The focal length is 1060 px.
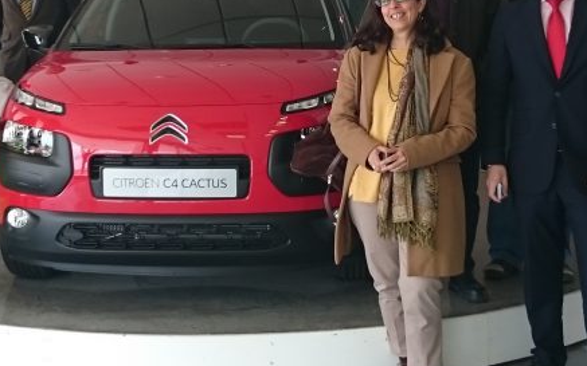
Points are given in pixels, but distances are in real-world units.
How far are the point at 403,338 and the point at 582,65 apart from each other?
39.2 inches

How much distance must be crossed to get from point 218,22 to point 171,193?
3.60 feet

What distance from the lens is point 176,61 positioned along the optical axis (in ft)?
12.6

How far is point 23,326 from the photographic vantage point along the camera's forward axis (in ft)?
11.3

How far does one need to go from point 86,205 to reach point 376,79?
3.33 feet

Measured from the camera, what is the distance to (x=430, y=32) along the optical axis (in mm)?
3083

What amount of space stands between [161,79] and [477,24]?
1.11m

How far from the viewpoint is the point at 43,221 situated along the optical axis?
11.3ft

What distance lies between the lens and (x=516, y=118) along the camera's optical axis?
3240 millimetres

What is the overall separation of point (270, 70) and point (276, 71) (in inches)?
1.1

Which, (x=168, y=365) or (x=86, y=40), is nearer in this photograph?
(x=168, y=365)

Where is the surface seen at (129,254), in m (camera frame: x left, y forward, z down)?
(0.53, 3.39, 0.23)

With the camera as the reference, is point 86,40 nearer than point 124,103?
No

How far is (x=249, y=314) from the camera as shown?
3.59m

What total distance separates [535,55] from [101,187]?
1.40 m

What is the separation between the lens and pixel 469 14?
3.65 meters

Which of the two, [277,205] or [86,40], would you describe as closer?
[277,205]

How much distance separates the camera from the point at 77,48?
162 inches

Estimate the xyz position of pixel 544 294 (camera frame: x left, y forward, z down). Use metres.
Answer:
(-0.78, 3.36, 0.34)

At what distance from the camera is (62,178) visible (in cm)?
340

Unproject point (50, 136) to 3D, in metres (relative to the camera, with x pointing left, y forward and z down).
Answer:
(0.80, 3.45, -0.16)
